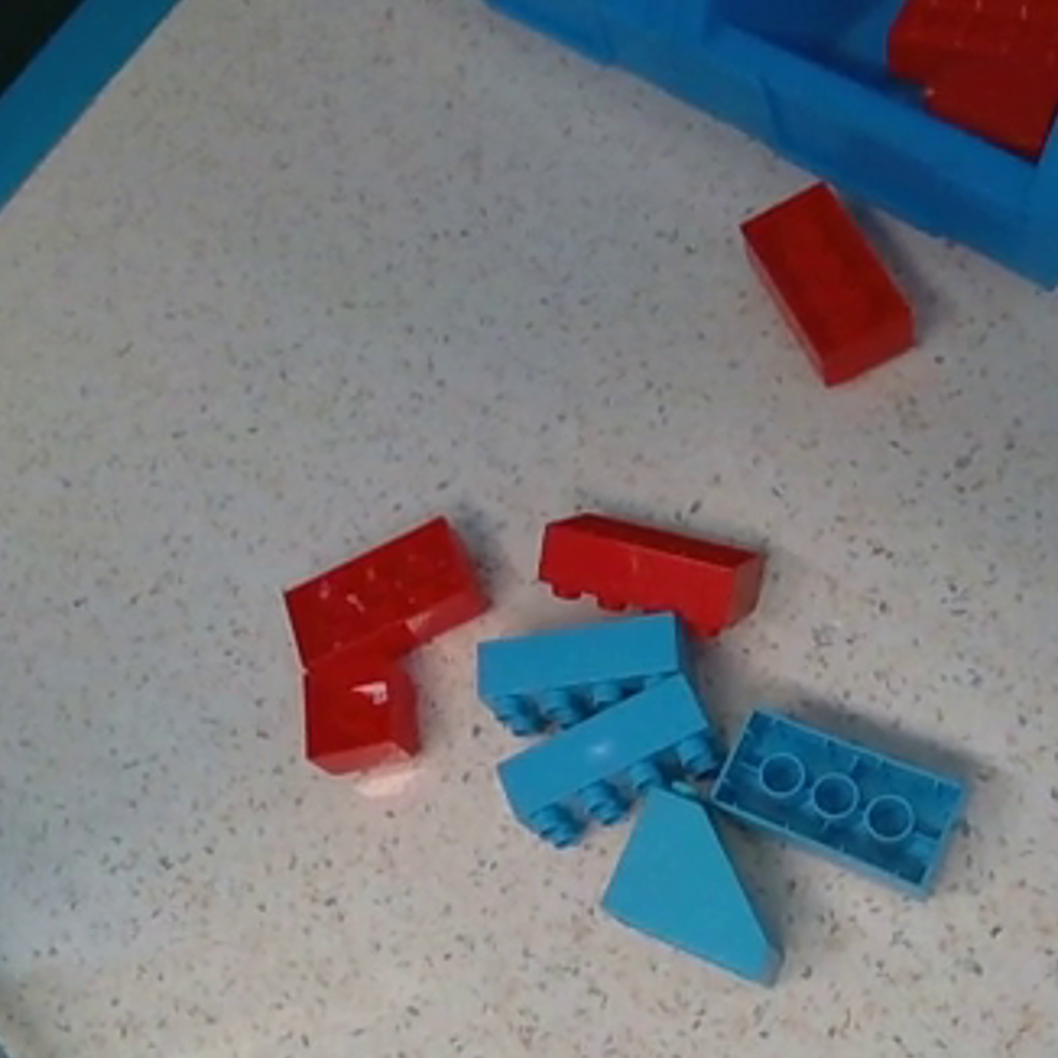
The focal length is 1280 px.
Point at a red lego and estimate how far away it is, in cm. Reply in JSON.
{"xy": [845, 309], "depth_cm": 41.0}
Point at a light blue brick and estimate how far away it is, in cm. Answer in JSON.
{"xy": [550, 676], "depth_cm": 39.0}
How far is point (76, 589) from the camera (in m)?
0.510
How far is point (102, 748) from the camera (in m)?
0.478
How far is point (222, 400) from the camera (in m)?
0.519
